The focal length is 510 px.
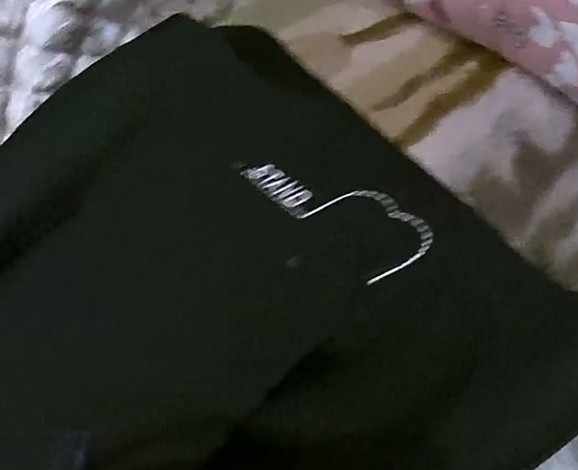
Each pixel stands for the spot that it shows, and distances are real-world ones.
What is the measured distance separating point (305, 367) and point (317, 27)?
21.3cm

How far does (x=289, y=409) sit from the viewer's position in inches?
4.10

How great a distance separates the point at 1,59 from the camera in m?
0.302

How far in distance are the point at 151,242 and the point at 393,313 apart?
89 mm

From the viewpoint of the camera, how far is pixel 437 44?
0.745 ft

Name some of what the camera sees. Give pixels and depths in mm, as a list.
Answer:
- white outline logo (364,221): 137 mm

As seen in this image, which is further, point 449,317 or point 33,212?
point 33,212

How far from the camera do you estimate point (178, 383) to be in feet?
0.397

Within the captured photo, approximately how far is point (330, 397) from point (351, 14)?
231 mm

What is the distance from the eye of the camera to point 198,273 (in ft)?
0.483

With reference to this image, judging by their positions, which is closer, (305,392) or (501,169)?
(305,392)

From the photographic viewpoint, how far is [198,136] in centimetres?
19.2

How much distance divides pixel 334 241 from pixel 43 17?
0.938ft

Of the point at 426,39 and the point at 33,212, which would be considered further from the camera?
the point at 426,39

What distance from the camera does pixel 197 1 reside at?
0.356 meters

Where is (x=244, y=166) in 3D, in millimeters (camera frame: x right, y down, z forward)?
(-14, -23, 170)

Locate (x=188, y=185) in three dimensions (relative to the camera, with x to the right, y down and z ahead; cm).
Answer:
(-3.5, -1.7, 17.5)

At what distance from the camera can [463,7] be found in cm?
19.8
